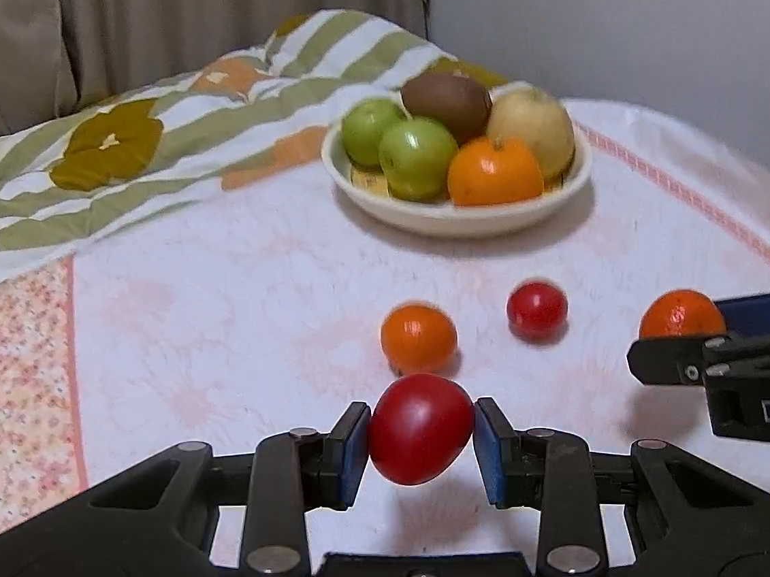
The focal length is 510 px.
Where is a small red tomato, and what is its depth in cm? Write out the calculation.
Pixel: (422, 420)
Edges: (381, 473), (454, 382)
Size in pixels = √((454 - 381)² + (473 - 382)²) = 117 px
Actual size ≈ 3.4 cm
Distance from the camera = focal length · actual size / size in pixels = 510 · 3.4 / 117 = 14.8 cm
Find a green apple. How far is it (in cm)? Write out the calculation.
Pixel: (365, 125)
Edges: (350, 160), (386, 98)
Size in pixels = √((386 - 350)² + (160 - 98)²) = 72 px
Actual size ≈ 5.4 cm
Distance from the camera = focal length · actual size / size in pixels = 510 · 5.4 / 72 = 38.2 cm
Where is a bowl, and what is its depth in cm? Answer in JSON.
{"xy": [433, 220], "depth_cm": 30.0}
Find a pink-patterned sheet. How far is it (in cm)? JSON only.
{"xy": [225, 321], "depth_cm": 28.1}
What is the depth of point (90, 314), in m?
0.28
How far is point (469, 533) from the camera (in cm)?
19.3
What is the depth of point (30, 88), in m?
0.85
